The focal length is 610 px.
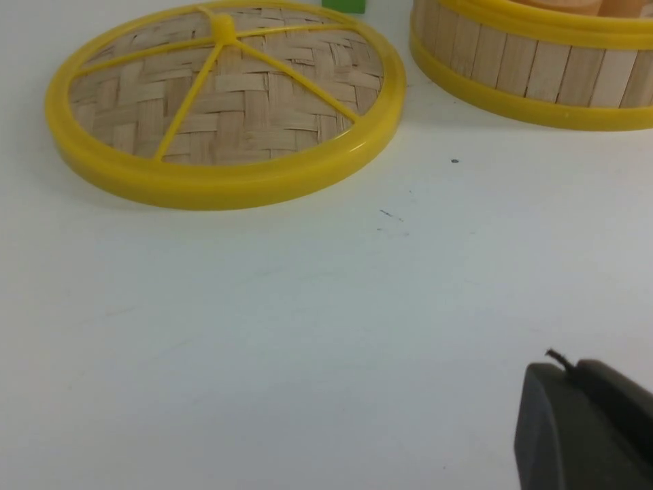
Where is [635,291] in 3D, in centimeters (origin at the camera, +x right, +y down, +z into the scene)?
(13.9, 2.1, 27.9)

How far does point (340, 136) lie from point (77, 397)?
0.183 m

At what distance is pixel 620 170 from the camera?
343 mm

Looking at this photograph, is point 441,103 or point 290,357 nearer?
point 290,357

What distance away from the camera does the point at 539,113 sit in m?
0.372

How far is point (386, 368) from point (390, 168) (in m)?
0.136

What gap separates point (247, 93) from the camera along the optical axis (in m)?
0.341

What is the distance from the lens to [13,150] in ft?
1.187

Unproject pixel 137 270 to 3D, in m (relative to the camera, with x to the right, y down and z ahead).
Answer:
(-0.089, 0.012, 0.290)

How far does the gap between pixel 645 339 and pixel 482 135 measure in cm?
15.7

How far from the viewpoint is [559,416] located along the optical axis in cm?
9.5

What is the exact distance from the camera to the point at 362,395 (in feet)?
0.788

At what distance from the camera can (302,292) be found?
0.916 feet

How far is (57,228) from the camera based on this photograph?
1.023 feet

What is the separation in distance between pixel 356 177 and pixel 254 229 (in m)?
0.067

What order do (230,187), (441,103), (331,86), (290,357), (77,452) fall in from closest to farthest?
1. (77,452)
2. (290,357)
3. (230,187)
4. (331,86)
5. (441,103)

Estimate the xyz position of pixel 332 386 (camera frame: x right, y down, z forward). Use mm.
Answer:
(2, 56, 243)

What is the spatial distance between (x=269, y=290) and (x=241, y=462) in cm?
8.3

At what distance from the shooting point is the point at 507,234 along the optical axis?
30.6cm

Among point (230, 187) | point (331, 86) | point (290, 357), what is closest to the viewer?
point (290, 357)

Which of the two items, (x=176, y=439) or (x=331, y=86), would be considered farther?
(x=331, y=86)

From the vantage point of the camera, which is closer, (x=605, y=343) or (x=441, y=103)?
(x=605, y=343)

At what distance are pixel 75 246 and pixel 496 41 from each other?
0.849 ft
